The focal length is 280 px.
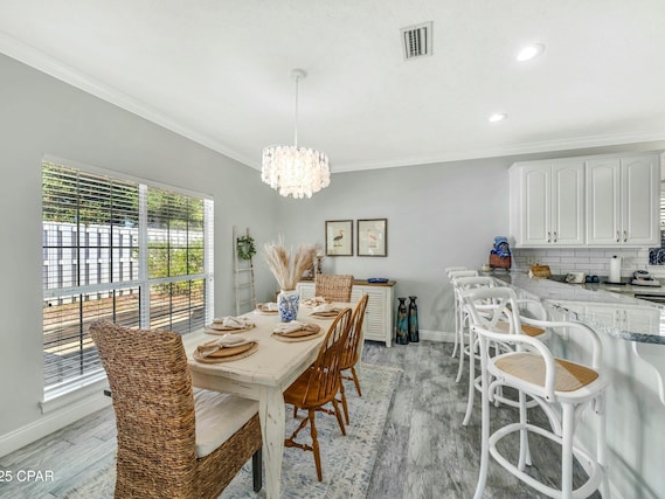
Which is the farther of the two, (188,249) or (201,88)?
(188,249)

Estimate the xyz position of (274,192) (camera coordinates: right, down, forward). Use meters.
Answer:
(-0.96, -0.96, 4.67)

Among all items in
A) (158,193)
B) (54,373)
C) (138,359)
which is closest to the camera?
(138,359)

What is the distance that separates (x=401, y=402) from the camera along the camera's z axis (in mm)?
2351

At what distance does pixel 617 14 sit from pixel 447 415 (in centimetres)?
280

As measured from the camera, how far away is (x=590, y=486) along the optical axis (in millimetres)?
1036

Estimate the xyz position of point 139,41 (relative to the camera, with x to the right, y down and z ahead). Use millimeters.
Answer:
(-1221, -1325, 1813)

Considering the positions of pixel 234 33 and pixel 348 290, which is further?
pixel 348 290

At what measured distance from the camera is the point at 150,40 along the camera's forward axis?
70.9 inches

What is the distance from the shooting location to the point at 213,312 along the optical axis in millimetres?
3466

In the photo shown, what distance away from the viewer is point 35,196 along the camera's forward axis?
2006 millimetres

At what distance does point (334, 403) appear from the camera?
6.05 ft

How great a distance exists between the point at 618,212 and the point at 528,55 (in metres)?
2.34

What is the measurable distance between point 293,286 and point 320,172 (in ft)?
3.12

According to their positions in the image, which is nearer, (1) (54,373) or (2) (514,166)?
(1) (54,373)

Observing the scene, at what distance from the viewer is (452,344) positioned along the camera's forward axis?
3691mm

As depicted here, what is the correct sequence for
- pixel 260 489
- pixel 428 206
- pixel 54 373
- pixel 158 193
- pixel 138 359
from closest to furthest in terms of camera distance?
pixel 138 359 → pixel 260 489 → pixel 54 373 → pixel 158 193 → pixel 428 206

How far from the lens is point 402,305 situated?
12.6 ft

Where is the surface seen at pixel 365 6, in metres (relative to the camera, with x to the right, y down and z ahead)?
(0.18, -1.32, 1.49)

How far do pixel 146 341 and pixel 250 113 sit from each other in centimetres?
238

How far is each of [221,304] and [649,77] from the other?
4602mm

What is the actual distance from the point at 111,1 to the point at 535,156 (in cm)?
424

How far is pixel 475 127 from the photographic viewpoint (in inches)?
117
